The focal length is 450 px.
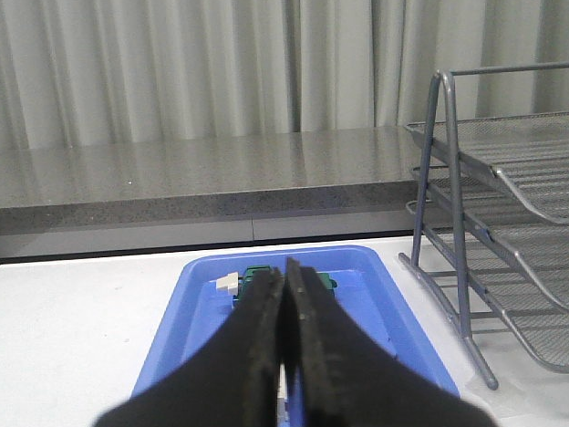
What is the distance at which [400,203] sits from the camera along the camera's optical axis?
0.724 meters

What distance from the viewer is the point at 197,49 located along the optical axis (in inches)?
48.05

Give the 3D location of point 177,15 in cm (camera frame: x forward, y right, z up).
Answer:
(115.9, -28.1, 51.8)

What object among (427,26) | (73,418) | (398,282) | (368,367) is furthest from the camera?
(427,26)

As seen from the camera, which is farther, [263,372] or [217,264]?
[217,264]

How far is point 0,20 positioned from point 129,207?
0.886 m

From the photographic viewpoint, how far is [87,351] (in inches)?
19.48

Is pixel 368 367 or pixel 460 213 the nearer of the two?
pixel 368 367

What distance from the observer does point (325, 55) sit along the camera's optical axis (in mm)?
1227

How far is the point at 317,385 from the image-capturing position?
0.236 ft

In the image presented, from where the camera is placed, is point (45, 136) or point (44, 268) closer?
point (44, 268)

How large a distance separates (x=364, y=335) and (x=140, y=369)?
380 mm

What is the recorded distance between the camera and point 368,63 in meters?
1.218

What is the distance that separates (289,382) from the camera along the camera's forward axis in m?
0.110

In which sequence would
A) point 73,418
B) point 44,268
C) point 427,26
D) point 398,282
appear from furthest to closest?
point 427,26
point 44,268
point 398,282
point 73,418

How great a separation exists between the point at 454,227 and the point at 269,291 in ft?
1.224

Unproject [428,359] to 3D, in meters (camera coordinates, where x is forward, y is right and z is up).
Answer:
(0.397, 0.125, -0.127)

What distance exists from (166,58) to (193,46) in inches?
3.36

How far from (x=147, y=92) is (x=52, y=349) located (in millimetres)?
913

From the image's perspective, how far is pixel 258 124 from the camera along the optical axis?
4.263ft

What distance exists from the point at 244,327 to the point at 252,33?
4.081 feet

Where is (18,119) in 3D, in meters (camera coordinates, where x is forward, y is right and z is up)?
(1.305, -0.776, 0.273)

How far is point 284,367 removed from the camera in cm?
11.5
